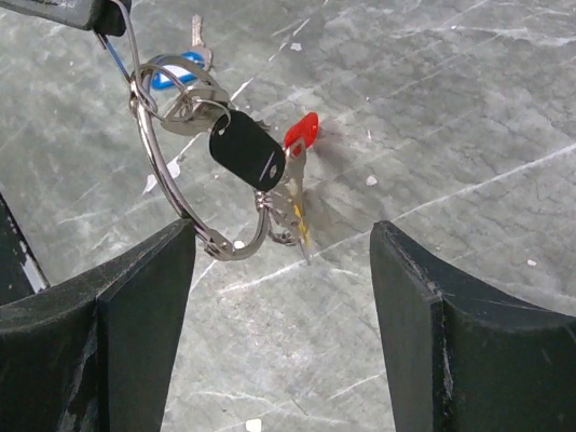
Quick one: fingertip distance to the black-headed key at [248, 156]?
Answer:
4.4 cm
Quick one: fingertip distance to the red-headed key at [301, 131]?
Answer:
14.4 cm
